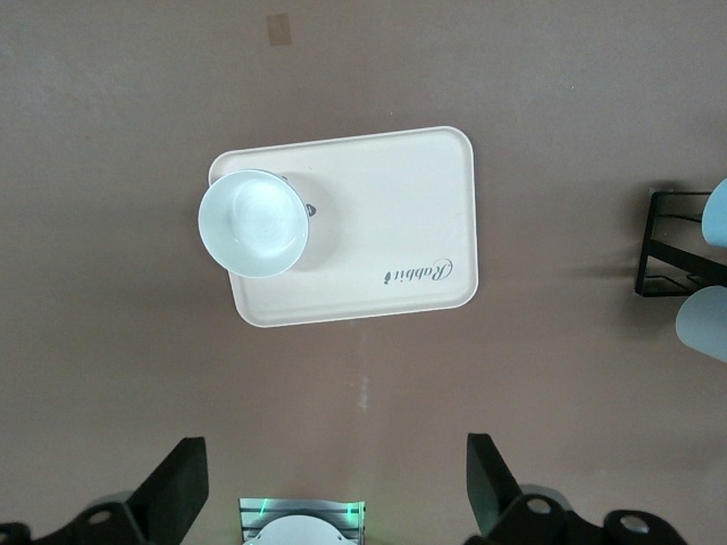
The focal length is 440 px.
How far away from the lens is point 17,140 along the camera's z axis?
0.507m

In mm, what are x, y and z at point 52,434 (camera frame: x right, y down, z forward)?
(-457, 228, 635)

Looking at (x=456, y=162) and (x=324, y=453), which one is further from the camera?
(x=324, y=453)

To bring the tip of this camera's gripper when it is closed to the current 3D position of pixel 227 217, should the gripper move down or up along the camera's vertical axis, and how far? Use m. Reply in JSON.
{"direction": "up", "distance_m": 0.132}

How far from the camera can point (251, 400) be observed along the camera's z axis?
2.016 feet

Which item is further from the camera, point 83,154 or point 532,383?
point 532,383

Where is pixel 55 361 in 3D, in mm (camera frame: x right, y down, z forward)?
(-427, 115, 597)

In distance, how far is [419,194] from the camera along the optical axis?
20.62 inches

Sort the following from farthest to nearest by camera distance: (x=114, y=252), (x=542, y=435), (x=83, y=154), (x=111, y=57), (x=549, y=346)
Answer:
(x=542, y=435)
(x=549, y=346)
(x=114, y=252)
(x=83, y=154)
(x=111, y=57)

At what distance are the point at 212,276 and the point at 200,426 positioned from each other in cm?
23.1

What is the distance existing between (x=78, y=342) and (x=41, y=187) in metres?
0.205

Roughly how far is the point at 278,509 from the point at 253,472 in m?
0.077

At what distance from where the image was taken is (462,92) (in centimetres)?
48.9

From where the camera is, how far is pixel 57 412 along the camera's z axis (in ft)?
2.043

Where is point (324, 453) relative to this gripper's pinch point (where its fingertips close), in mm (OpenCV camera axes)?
(-52, 196, 478)

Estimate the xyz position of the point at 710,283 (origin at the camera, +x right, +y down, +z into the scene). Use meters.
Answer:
(0.429, 0.007, 0.545)

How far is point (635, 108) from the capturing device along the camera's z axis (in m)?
0.493

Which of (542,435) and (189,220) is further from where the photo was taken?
(542,435)

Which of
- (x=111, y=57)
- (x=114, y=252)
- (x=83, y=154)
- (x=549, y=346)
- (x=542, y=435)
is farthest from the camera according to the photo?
(x=542, y=435)

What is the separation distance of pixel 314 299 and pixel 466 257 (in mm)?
199

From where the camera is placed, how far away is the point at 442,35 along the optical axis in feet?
1.547

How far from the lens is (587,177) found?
518mm

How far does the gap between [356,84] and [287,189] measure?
5.52 inches

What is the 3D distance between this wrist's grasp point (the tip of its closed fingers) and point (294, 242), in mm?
367

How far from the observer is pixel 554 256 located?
54.8 cm

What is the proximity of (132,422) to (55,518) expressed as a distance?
23.2 cm

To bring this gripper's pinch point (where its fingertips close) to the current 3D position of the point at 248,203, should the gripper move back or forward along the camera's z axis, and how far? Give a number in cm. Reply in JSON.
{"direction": "forward", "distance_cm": 34.8}
